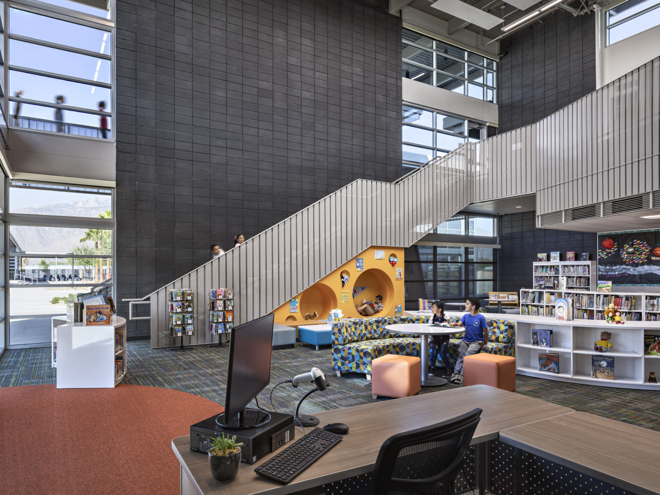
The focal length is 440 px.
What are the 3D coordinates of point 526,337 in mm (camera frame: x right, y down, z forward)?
(3213, 1464, 7207)

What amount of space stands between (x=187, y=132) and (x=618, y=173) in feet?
31.0

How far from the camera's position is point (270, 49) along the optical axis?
11.9 metres

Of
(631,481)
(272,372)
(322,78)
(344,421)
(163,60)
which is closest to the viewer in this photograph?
(631,481)

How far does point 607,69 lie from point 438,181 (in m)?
5.97

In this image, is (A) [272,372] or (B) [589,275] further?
(B) [589,275]

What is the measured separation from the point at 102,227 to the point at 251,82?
524cm

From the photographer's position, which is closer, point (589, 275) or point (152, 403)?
point (152, 403)

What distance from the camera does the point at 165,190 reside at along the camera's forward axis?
10.5 m

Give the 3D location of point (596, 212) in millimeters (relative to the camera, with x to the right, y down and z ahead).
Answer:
(5532, -728, 9164)

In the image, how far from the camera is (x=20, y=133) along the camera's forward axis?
29.7 ft

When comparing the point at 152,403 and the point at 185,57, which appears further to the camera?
the point at 185,57

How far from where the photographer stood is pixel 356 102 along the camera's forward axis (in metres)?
13.3

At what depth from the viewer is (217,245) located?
10.9 m

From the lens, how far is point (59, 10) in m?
9.83

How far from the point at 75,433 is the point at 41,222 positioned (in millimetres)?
6746

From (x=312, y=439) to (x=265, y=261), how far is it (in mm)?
8110

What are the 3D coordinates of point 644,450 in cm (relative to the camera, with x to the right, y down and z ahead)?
(151, 97, 212)

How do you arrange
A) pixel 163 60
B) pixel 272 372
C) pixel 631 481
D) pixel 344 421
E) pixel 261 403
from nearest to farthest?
pixel 631 481, pixel 344 421, pixel 261 403, pixel 272 372, pixel 163 60

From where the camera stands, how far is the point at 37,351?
891 cm

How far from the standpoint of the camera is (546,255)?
1391 centimetres

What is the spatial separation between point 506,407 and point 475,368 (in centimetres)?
338

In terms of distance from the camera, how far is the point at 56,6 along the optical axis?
979 cm
